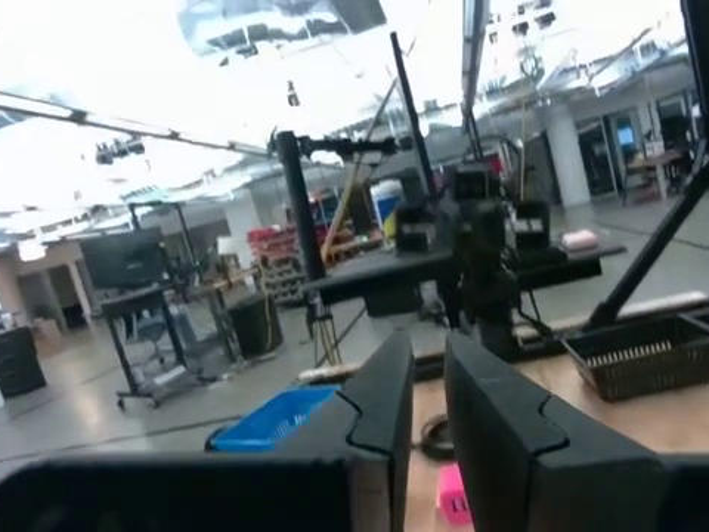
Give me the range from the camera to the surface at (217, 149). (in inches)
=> 177.6
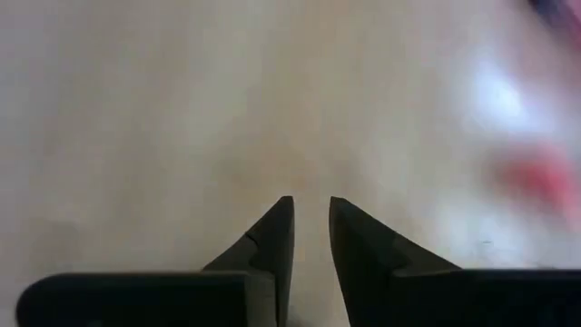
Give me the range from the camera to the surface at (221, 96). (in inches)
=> 7.1
